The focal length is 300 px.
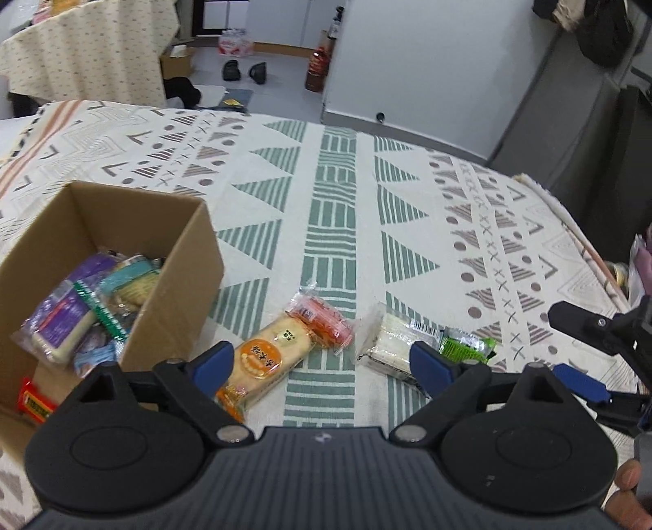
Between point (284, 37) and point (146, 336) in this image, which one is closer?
point (146, 336)

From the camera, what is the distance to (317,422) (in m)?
0.211

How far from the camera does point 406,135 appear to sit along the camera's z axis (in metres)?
1.369

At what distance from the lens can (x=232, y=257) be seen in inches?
11.43

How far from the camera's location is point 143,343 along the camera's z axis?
13.1cm

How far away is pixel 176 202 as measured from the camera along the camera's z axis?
0.624 ft

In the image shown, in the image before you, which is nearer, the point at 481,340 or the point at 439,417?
the point at 439,417

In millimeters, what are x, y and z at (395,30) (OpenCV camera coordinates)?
(317, -1039, 971)

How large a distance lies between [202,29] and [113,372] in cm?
346.9

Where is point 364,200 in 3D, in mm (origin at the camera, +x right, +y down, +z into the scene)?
(55, -90, 374)

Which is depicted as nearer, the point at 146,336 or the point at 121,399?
the point at 121,399

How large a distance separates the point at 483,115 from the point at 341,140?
1.236 meters

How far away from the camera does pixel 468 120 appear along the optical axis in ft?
4.131

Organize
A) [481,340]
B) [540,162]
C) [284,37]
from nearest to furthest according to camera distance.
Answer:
[481,340] → [540,162] → [284,37]

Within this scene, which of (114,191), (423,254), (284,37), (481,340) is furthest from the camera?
(284,37)

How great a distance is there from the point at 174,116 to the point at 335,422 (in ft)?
1.708

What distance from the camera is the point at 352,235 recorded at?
33.6 centimetres

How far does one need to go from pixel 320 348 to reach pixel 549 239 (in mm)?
422

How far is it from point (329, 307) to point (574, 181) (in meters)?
0.608

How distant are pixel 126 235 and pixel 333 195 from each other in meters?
0.246

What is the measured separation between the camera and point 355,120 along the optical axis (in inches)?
53.05

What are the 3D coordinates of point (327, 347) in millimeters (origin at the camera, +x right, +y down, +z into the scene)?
(5, 63, 246)

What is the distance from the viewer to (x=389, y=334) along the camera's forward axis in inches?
9.78
